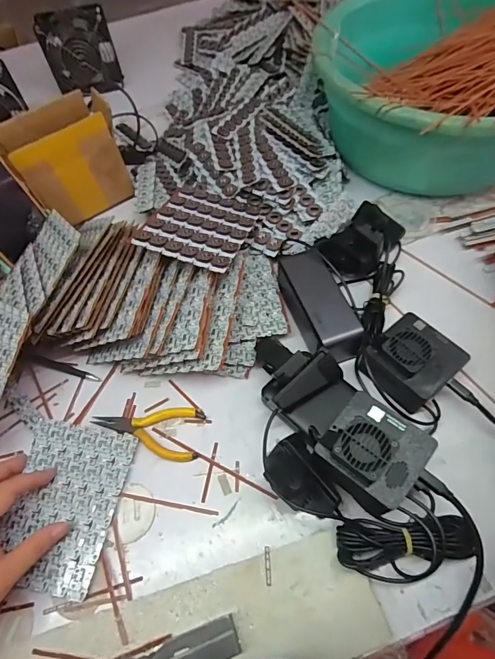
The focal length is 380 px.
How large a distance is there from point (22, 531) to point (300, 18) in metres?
0.876

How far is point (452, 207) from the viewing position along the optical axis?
556mm

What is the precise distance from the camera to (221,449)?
0.382 meters

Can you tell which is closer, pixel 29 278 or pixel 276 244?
pixel 29 278

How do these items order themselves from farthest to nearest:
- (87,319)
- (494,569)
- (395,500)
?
(87,319) → (494,569) → (395,500)

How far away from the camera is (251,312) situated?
443mm

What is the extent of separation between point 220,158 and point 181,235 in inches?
6.29

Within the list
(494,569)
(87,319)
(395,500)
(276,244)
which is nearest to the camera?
(395,500)

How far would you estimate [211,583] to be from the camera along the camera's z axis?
31.0 centimetres

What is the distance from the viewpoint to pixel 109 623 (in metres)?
0.297

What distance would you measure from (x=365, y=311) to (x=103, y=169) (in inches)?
15.98

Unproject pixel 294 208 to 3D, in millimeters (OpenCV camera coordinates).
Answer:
(60, -155, 502)

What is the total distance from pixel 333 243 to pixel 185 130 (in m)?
0.332

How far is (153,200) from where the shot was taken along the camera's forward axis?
55.2 cm

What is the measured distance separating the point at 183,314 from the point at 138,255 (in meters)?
0.101

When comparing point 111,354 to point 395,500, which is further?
point 111,354

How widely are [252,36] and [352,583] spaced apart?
2.852ft

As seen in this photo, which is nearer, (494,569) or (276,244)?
(494,569)

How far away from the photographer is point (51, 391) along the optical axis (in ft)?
1.414

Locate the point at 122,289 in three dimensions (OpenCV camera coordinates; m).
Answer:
(-0.141, -0.044, 0.425)

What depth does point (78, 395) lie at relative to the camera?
1.400ft

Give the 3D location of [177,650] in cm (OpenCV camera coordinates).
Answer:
(-5.4, 24.7, 27.2)

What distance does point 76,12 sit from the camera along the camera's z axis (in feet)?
2.263
